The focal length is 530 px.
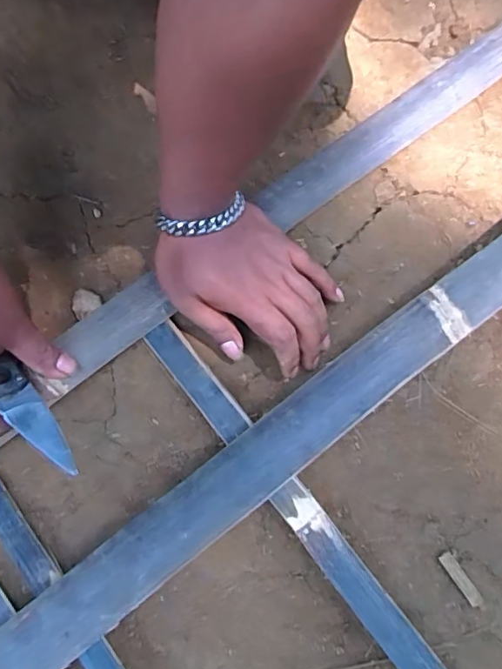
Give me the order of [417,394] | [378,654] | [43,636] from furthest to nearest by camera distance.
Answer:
1. [417,394]
2. [378,654]
3. [43,636]

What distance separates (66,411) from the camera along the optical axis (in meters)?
0.415

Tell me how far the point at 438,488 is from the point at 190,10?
1.226ft

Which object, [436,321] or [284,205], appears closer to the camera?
[436,321]

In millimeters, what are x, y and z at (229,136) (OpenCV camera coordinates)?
(-12, -108, 289)

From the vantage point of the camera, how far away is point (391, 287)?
0.462 meters

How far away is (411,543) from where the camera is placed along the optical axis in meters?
0.418

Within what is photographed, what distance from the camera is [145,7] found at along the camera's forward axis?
52.3 cm

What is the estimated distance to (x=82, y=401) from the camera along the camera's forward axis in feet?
1.378

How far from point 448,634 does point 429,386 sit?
187 millimetres

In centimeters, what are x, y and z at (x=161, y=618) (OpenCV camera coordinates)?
(-6.8, 21.6, 40.1)

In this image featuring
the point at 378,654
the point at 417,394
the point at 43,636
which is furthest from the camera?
the point at 417,394

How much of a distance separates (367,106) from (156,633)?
0.482 meters

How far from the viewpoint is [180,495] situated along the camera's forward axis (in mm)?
366

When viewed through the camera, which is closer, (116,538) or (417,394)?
(116,538)

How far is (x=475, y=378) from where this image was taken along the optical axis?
1.465 feet

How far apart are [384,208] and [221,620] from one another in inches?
14.41

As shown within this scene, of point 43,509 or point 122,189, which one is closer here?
point 43,509

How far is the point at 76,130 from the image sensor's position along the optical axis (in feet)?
1.578

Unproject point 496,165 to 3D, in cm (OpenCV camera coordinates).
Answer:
(22.9, -15.7, 49.9)

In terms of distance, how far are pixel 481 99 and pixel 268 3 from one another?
0.377m

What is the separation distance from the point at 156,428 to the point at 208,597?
0.441 ft

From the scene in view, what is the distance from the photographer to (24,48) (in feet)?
1.640
